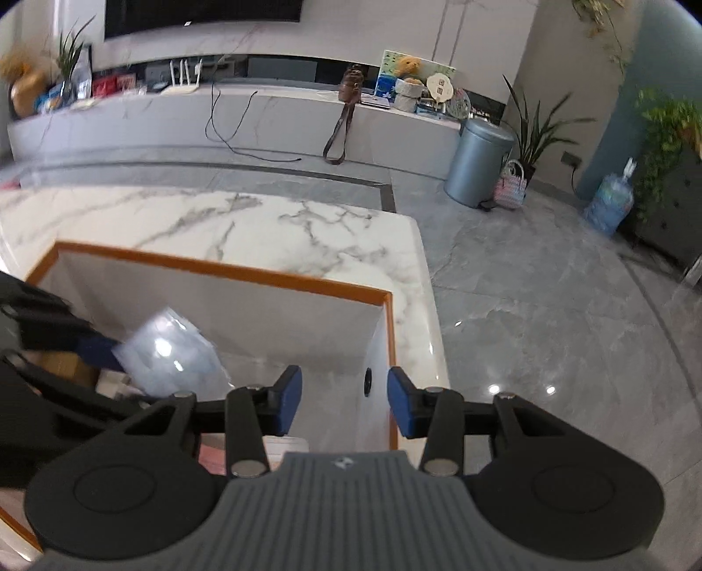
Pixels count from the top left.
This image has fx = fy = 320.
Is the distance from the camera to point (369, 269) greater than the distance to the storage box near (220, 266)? Yes
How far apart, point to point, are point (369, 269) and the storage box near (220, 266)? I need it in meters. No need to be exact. 0.23m
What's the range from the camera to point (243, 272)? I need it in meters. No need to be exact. 0.22m
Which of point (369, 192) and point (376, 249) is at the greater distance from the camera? Point (369, 192)
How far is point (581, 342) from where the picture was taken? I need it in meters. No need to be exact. 0.97m
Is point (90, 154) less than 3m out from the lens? Yes
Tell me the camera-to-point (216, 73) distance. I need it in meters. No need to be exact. 1.40m
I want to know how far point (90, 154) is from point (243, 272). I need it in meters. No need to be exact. 2.05m
